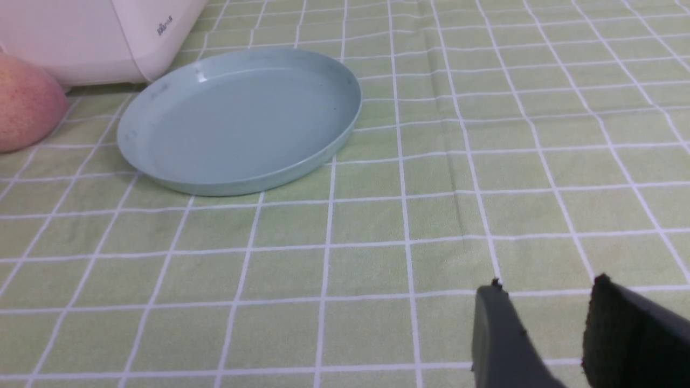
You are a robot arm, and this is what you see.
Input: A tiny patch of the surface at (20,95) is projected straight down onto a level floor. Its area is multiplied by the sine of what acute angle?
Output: 18 deg
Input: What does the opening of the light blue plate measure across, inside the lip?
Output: 18 centimetres
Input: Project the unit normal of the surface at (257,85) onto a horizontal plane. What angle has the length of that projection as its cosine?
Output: 89 deg
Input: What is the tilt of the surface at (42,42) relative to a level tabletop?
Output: 86 deg
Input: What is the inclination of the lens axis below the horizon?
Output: 42 deg
